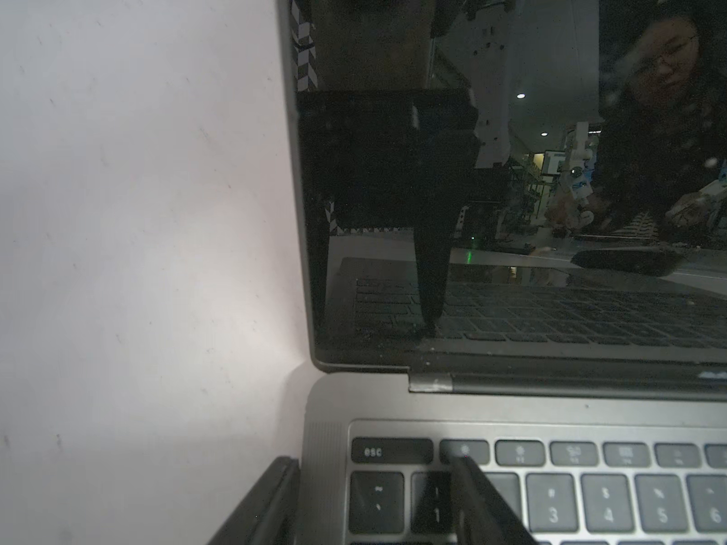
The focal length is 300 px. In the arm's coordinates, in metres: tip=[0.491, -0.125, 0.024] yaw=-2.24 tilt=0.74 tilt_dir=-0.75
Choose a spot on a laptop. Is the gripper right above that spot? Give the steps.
Laptop: at (540, 345)
Going straight down, the gripper lands at: (345, 448)
Error right in the image ≈ 0.077 m
Error up in the image ≈ 0.033 m
Image right, in the arm's axes = (cos(yaw), sin(yaw)) = (cos(-2.24), sin(-2.24)) = (-0.620, -0.784)
Image up, in the arm's axes = (-sin(yaw), cos(yaw)) = (0.784, -0.620)
Move = error right × image right + error up × image up = 0.077 × (-0.620, -0.784) + 0.033 × (0.784, -0.620) = (-0.022, -0.081) m
Goal = tip + move = (0.491, -0.125) + (-0.022, -0.081) = (0.469, -0.206) m
Distance to move = √((-0.022)² + (-0.081)²) = 0.084 m
Lined up (within 0.02 m)? 0.084 ≥ 0.02, so no
